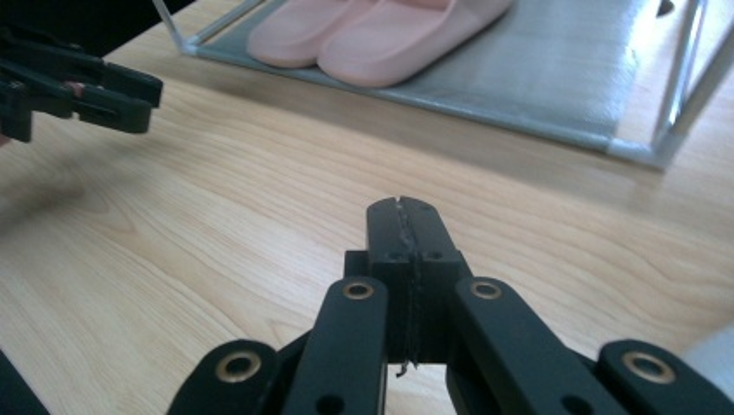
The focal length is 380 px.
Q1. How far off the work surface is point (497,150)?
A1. 0mm

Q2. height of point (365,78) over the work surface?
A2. 24mm

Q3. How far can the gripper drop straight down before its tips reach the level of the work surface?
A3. 105mm

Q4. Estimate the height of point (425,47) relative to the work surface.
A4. 28mm

